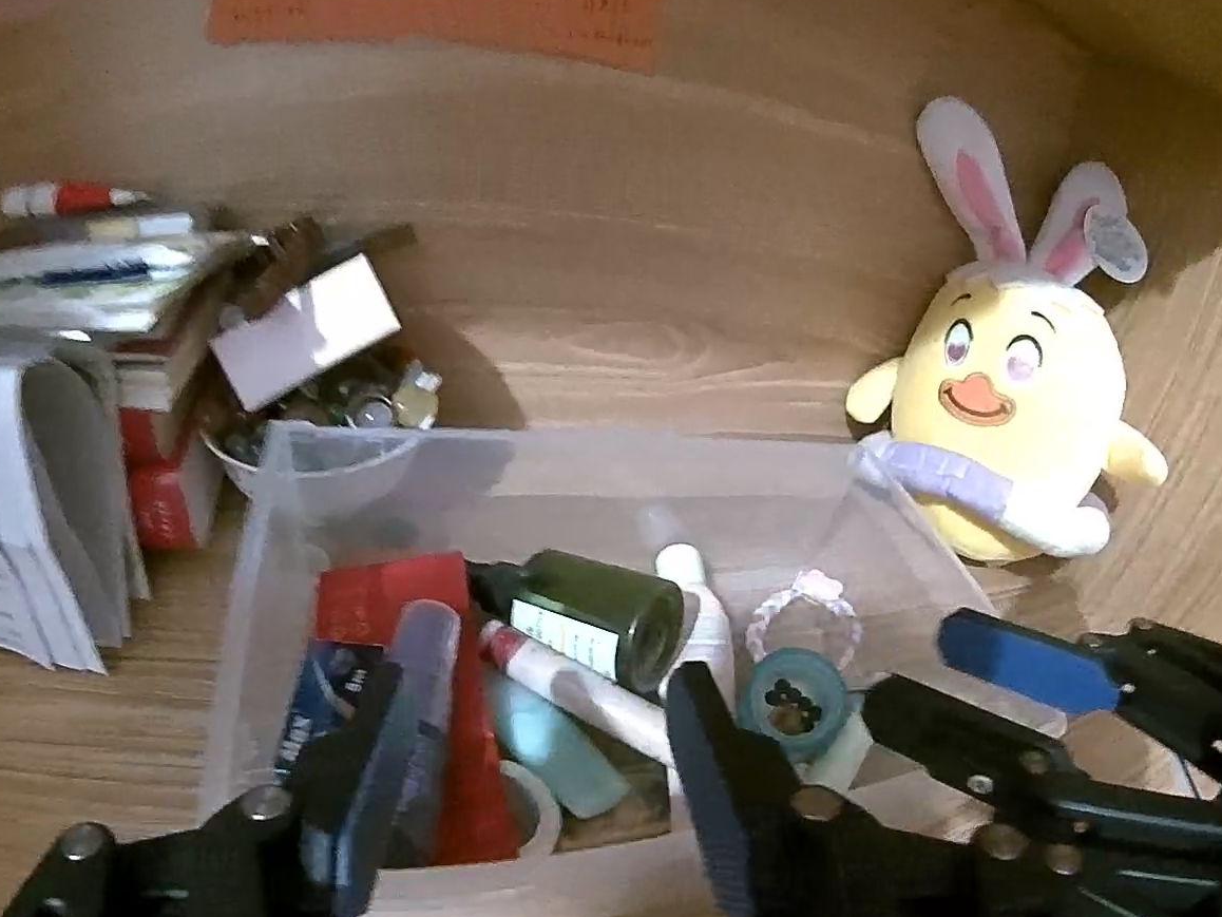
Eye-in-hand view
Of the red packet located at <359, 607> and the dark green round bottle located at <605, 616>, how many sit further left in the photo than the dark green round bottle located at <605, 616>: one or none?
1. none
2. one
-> 2. one
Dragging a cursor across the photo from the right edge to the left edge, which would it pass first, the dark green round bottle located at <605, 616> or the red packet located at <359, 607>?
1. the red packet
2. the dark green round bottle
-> 2. the dark green round bottle
